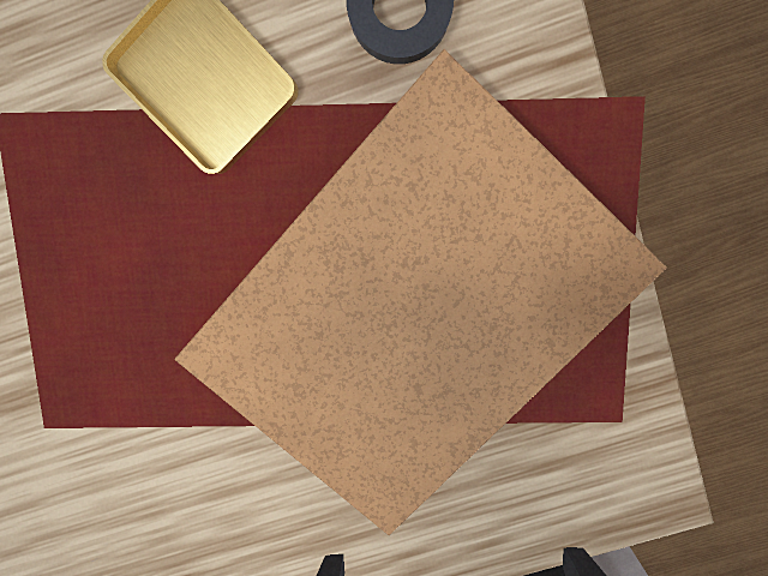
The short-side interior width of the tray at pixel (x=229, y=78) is 7.4 cm.
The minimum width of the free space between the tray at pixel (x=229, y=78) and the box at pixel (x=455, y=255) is 5.0 cm.
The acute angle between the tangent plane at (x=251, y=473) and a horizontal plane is 0 deg.
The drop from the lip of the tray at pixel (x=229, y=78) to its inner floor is 1.2 cm.
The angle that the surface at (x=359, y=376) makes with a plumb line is 90 deg.
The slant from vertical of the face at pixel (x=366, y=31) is 89 deg.
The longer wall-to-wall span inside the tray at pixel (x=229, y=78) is 9.0 cm.
